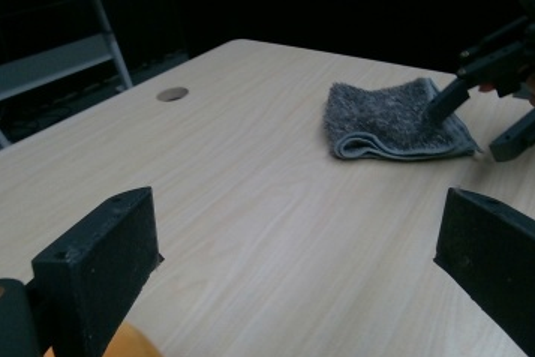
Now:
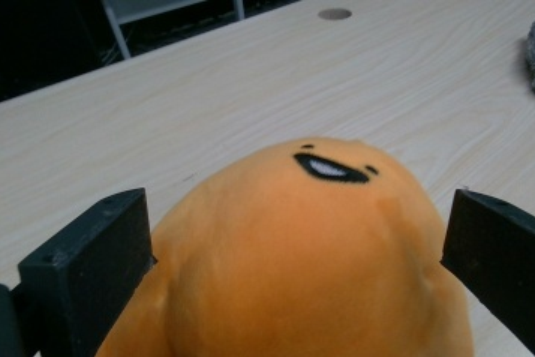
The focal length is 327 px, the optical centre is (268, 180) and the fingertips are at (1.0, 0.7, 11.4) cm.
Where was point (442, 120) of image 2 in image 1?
[254, 199]
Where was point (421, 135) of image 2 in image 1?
[234, 220]
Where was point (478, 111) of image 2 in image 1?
[285, 183]
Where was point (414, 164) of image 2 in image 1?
[223, 255]
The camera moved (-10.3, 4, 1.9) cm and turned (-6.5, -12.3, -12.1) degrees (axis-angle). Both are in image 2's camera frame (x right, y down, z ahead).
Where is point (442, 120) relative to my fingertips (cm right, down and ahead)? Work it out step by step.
In image 1: (254, 199)
Lens distortion: small
Without the rotation = (254, 199) rotated by (6.5, 12.3, 12.1) degrees = (325, 166)
Shift in x = 325 - 442 = -117 px
Pixels from centre = 325 - 268 = 57 px
Depth = (focal length * move right - pixels from centre * move ahead) / shift = (327 * (-10.3) - 57 * 1.9) / (-117) = (-3368.1 - 108.3) / (-117) = -3476.4 / (-117) = 29.7 cm
Right of the camera ~ 16.0 cm
Down from the camera ~ -5.5 cm
From the fingertips = (right, down, depth) - fingertips = (16.0, -5.5, 29.7) - (1.0, 0.7, 11.4) = (15.0, -6.2, 18.3) cm
Would the fingertips close on that exact spot? no
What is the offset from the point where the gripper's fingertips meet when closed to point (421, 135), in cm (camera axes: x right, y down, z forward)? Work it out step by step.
In image 1: (234, 220)
Lens distortion: small
Without the rotation = (234, 220) rotated by (6.5, 12.3, 12.1) degrees = (300, 182)
Shift in x = 300 - 421 = -121 px
Pixels from centre = 300 - 268 = 32 px
Depth = (focal length * move right - pixels from centre * move ahead) / shift = (327 * (-10.3) - 32 * 1.9) / (-121) = (-3368.1 - 60.8) / (-121) = -3428.9 / (-121) = 28.3 cm
Right of the camera ~ 13.4 cm
Down from the camera ~ -3.9 cm
From the fingertips = (right, down, depth) - fingertips = (13.4, -3.9, 28.3) - (1.0, 0.7, 11.4) = (12.4, -4.6, 16.9) cm
Would the fingertips close on that exact spot? no
